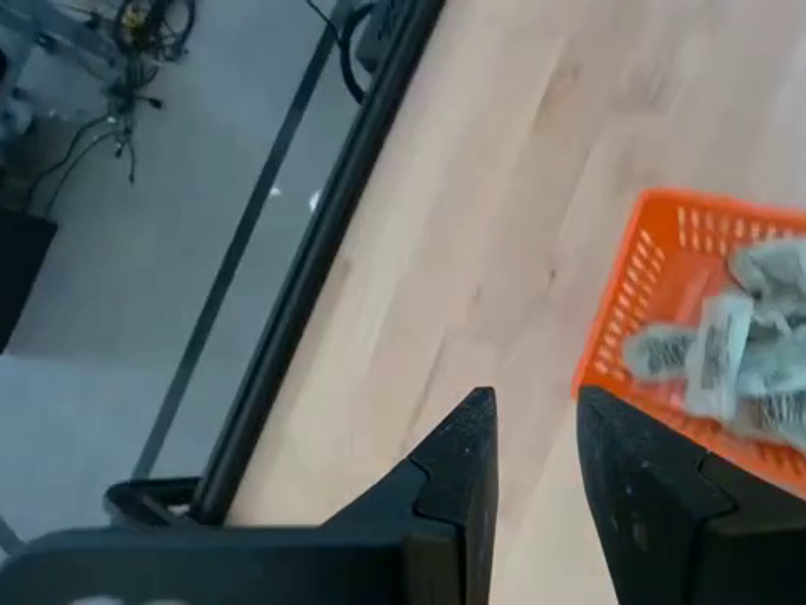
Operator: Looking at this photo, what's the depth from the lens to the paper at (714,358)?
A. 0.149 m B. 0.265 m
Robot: B
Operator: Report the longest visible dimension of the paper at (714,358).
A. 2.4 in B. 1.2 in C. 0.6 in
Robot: A
